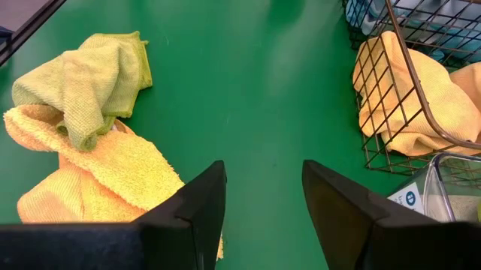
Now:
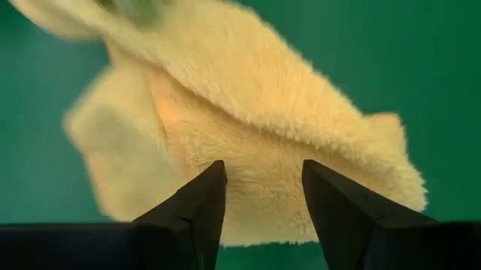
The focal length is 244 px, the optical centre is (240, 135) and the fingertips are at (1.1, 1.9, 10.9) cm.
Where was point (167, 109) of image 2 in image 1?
[87, 194]
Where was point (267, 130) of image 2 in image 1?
[144, 210]
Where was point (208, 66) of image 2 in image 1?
[117, 173]
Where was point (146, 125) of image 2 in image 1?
[72, 202]
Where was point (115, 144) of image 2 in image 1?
[48, 214]
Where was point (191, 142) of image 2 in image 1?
[97, 212]
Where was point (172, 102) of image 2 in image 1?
[92, 191]
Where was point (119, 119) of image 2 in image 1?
[54, 198]
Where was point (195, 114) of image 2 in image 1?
[104, 198]
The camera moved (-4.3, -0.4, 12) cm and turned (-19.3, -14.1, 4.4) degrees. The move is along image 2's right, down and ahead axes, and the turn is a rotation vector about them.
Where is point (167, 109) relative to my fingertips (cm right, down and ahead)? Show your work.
Same point in image 1: (87, 194)
Lens distortion: small
Without the rotation = (87, 194) rotated by (19.3, 14.1, -4.4) degrees = (165, 116)
Shift in y = 116 - 109 = 7 px, too small to triangulate
Estimated depth ≈ 13.9 cm
Right of the camera = (x - centre x) · depth / focal length = (167 - 240) · 13.9 / 244 = -4.2 cm
Down from the camera = (y - centre y) · depth / focal length = (109 - 135) · 13.9 / 244 = -1.5 cm
From the fingertips = (right, down, depth) - fingertips = (-4.2, -1.5, 13.9) - (1.1, 1.9, 10.9) = (-5.3, -3.4, 3.0) cm
Is that point where the fingertips would close? no
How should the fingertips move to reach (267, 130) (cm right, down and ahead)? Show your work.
Same point in image 1: (144, 210)
Lens distortion: small
Without the rotation = (144, 210) rotated by (19.3, 14.1, -4.4) degrees = (214, 128)
Shift in x = 214 - 267 = -53 px
Pixels from centre = 214 - 240 = -26 px
Depth = (focal length · move right - pixels from centre · move ahead) / shift = (244 · (-4.3) - (-26) · 12) / (-53) = (-1049.2 - (-312)) / (-53) = -737.2 / (-53) = 13.9 cm
Right of the camera = (x - centre x) · depth / focal length = (267 - 240) · 13.9 / 244 = 1.5 cm
Down from the camera = (y - centre y) · depth / focal length = (130 - 135) · 13.9 / 244 = -0.3 cm
From the fingertips = (right, down, depth) - fingertips = (1.5, -0.3, 13.9) - (1.1, 1.9, 10.9) = (0.4, -2.2, 3.0) cm
Is that point where the fingertips would close? no
